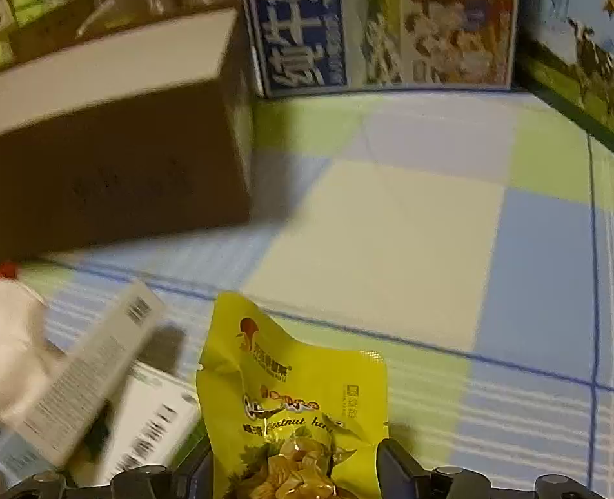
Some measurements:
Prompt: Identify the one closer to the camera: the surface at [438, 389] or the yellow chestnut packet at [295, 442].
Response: the yellow chestnut packet at [295, 442]

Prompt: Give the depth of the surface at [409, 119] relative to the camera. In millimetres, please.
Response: approx. 463 millimetres

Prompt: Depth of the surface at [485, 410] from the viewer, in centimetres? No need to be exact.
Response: approx. 23 centimetres

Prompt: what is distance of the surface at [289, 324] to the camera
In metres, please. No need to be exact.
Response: approx. 0.28 metres

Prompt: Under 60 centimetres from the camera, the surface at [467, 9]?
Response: yes

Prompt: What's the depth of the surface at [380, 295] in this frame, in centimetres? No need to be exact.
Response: approx. 29 centimetres

